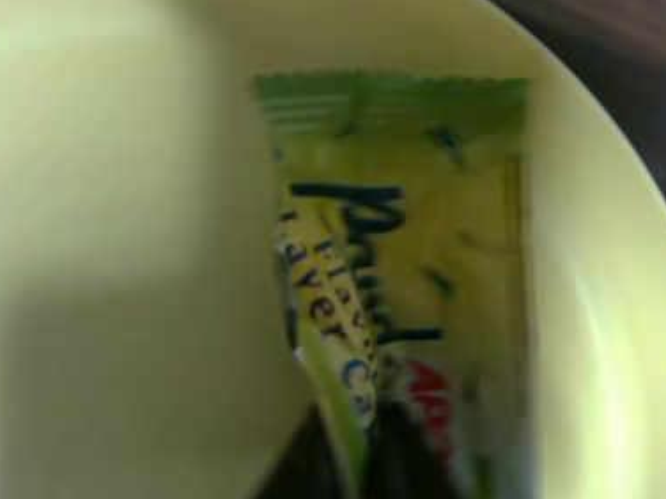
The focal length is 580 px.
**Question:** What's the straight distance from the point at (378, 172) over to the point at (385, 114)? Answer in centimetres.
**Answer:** 1 centimetre

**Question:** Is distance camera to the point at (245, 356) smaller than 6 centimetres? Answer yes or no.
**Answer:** no

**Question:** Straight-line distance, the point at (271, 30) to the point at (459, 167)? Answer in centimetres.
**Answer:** 4 centimetres

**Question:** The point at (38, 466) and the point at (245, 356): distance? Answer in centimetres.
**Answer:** 4 centimetres

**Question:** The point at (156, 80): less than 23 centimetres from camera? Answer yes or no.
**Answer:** yes

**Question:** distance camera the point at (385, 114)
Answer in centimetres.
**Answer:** 10 centimetres

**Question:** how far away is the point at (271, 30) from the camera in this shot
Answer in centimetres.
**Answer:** 9 centimetres

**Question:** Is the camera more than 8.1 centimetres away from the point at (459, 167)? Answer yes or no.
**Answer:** yes

